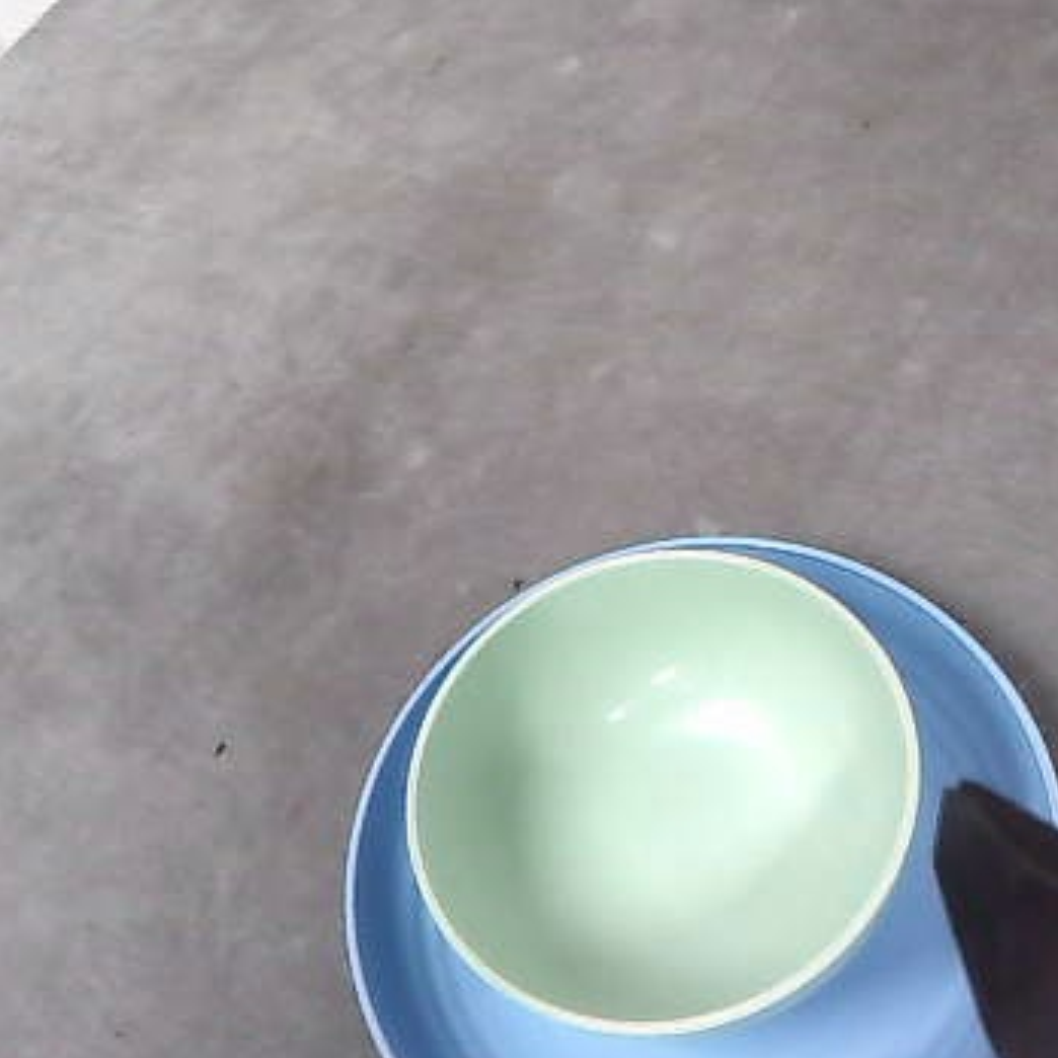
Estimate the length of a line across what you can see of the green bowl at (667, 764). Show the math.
Real size ≈ 13.4 cm
Edges: (408, 791), (916, 791)
Apparent size = 916 − 408 = 508 px
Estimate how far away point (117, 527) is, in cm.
57.4
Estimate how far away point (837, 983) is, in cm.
36.6
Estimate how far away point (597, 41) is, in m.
0.648
